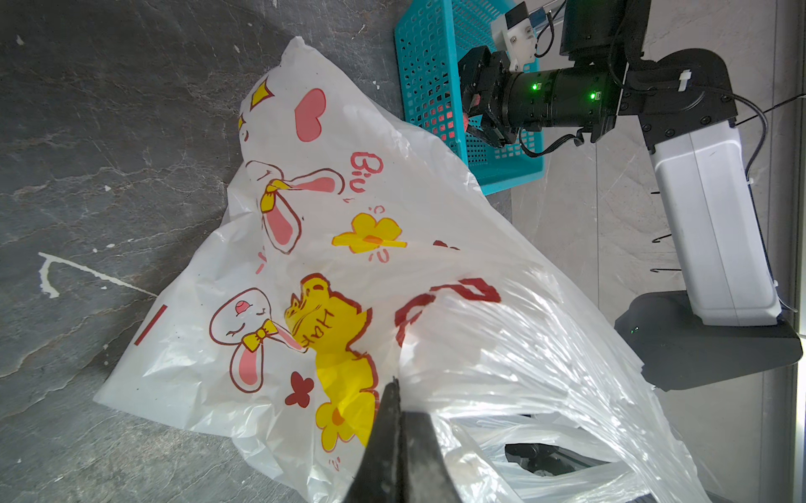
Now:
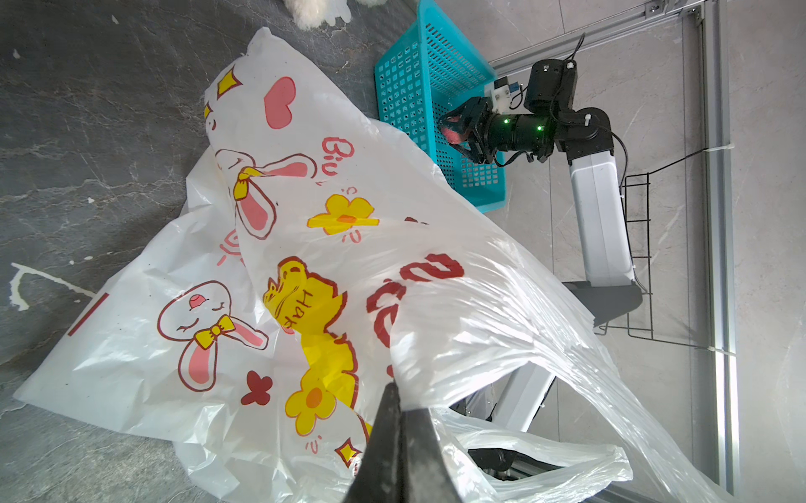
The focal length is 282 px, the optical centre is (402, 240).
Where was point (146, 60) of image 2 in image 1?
[150, 38]
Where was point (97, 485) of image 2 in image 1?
[138, 458]
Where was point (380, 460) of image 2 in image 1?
on the gripper
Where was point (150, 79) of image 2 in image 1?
[156, 58]
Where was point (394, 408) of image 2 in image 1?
on the gripper
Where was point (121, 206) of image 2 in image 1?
[137, 193]
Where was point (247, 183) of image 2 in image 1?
moved
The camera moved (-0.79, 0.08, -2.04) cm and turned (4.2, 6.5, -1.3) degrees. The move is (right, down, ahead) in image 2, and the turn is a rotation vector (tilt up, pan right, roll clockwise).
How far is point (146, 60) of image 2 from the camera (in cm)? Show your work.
Match in image 1: (150, 38)
Lens distortion: small, but non-square pixels can throw off triangulation
Estimated depth: about 20.4 cm
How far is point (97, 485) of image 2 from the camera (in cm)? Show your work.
Match in image 1: (138, 458)
Lens distortion: small, but non-square pixels can throw off triangulation
Estimated depth: about 17.9 cm
